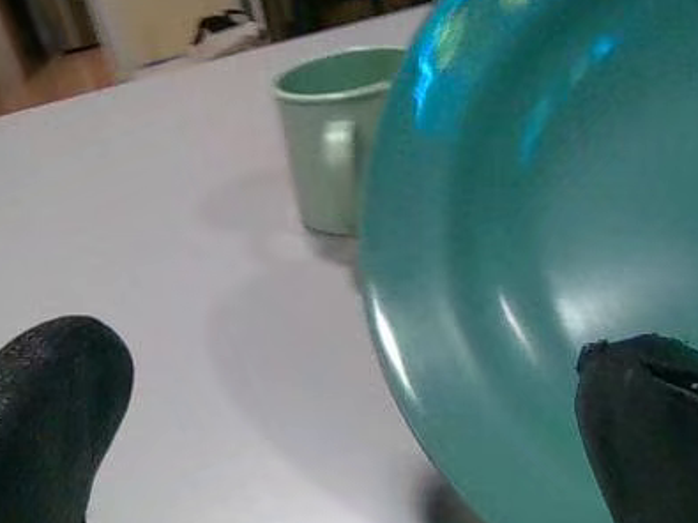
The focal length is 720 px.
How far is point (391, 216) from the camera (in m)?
0.218
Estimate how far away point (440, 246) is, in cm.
21.7
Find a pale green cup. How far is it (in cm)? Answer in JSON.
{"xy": [338, 126], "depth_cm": 32.3}
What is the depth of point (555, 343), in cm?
21.0
